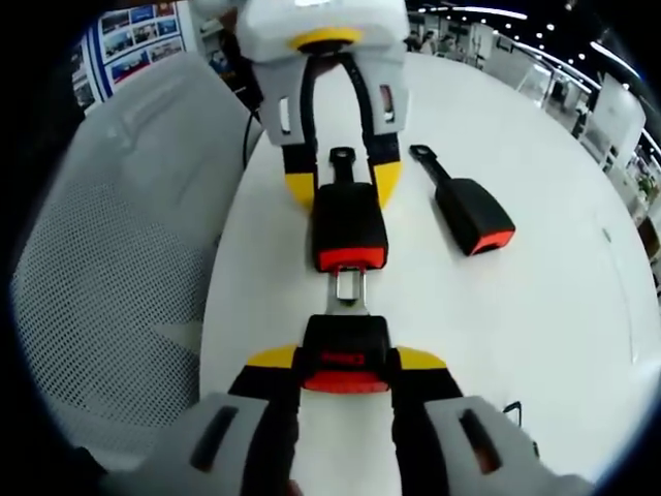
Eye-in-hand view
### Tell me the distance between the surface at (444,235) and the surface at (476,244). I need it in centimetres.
3 centimeters

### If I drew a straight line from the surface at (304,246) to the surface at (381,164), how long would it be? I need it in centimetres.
9 centimeters

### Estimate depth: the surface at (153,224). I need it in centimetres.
14 centimeters

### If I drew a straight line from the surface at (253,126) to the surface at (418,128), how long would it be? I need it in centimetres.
25 centimeters

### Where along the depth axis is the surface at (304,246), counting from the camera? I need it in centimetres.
17 centimeters

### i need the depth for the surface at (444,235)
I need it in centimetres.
17 centimeters

